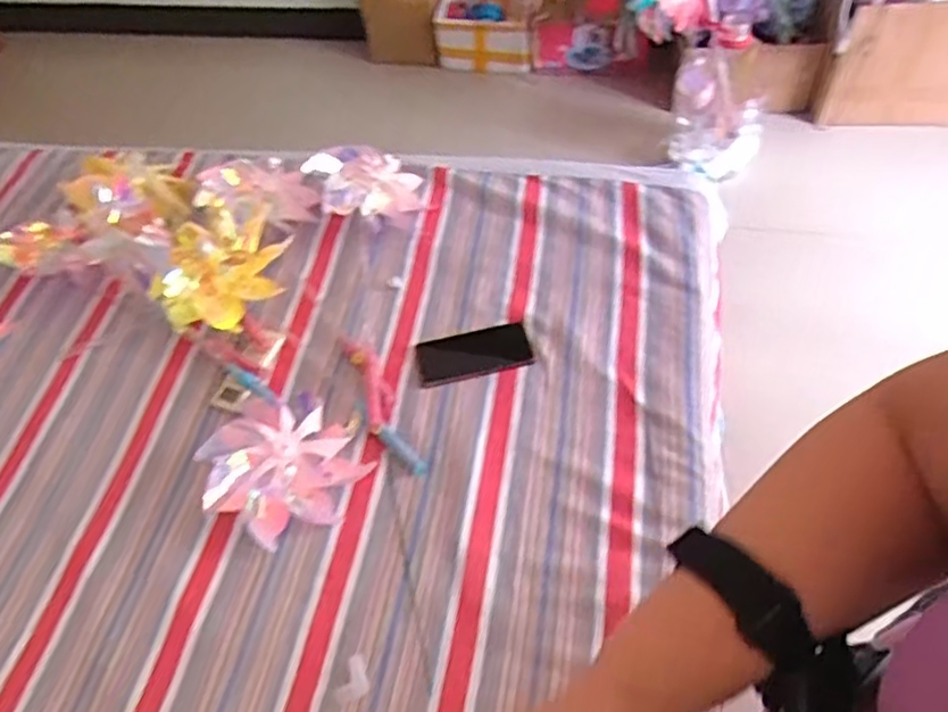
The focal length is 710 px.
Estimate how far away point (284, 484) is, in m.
0.887
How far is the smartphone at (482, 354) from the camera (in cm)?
103.3
